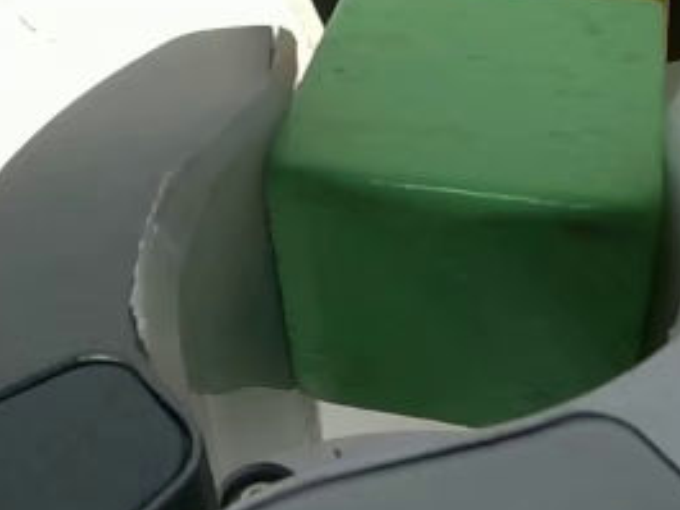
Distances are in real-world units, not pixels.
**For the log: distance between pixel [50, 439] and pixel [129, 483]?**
0.7 cm

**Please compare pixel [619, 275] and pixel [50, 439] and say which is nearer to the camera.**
pixel [50, 439]

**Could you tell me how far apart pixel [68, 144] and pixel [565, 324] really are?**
5.3 cm

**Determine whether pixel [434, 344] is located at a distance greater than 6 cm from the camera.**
yes

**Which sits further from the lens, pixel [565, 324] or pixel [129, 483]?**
pixel [565, 324]

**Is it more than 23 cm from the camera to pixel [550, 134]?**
no

